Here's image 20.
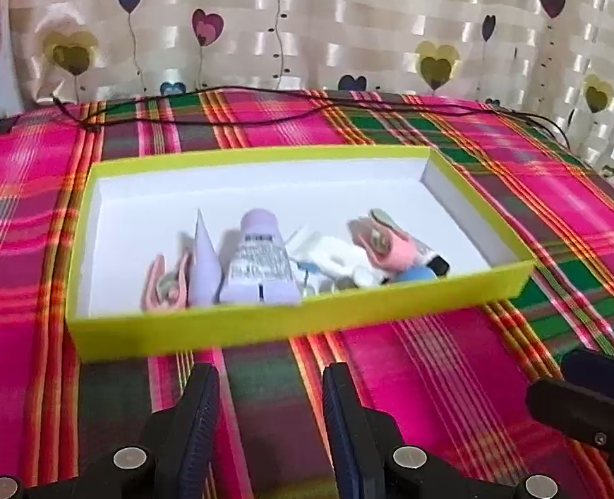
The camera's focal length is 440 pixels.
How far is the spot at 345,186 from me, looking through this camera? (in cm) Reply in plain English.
Looks like 35.6 centimeters.
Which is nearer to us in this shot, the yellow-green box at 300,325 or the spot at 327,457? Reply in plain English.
The spot at 327,457 is closest.
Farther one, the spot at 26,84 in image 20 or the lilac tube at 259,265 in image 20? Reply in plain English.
The spot at 26,84 in image 20, it's more distant.
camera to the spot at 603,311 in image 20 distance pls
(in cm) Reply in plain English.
Roughly 28.2 centimeters from the viewpoint.
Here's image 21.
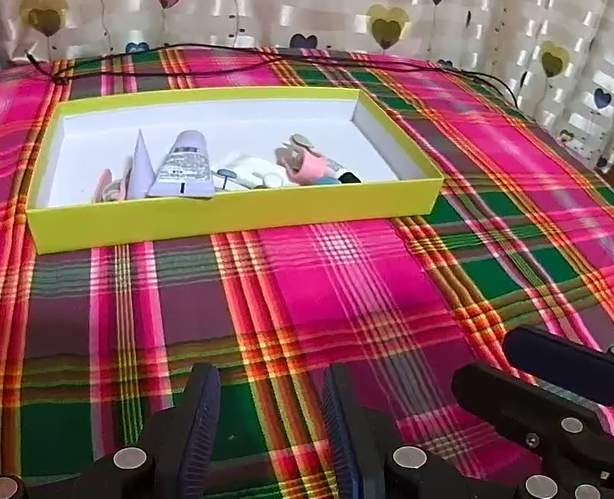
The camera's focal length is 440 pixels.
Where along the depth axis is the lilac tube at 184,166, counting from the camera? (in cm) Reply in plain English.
Estimated at 25.4 centimeters.
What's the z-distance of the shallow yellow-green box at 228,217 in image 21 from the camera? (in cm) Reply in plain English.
Roughly 26.6 centimeters from the viewpoint.
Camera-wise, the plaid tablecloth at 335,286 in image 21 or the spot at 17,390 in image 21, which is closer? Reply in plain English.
The nearer one is the spot at 17,390 in image 21.
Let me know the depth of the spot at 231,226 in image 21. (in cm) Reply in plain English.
Roughly 27.2 centimeters.
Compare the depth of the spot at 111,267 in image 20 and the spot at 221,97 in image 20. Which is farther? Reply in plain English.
the spot at 221,97 in image 20
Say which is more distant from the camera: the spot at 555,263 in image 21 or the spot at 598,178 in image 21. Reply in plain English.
The spot at 598,178 in image 21 sits farther back.
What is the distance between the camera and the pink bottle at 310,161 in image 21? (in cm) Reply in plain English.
Approximately 29.8 centimeters.
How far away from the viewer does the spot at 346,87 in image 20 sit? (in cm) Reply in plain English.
It's roughly 57.4 centimeters from the lens.
